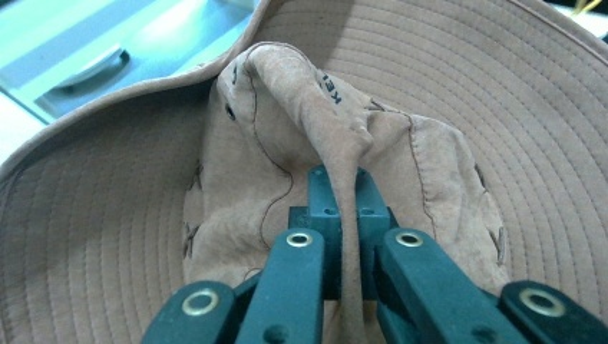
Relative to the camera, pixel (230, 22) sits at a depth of 1.7 meters.
